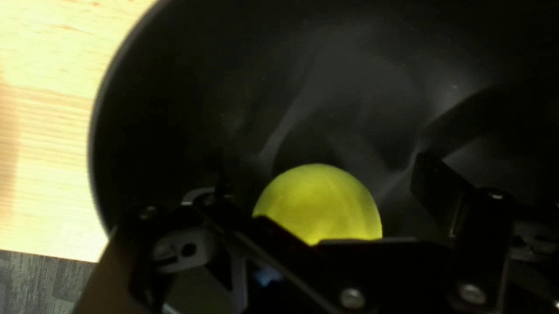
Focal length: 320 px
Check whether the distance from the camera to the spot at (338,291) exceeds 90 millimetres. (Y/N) N
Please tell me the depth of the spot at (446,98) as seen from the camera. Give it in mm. 144 millimetres
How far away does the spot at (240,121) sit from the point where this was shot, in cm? 15.2 centimetres
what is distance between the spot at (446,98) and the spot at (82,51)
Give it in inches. 6.5 inches
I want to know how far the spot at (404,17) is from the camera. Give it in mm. 128 millimetres
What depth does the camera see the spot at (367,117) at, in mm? 152 millimetres
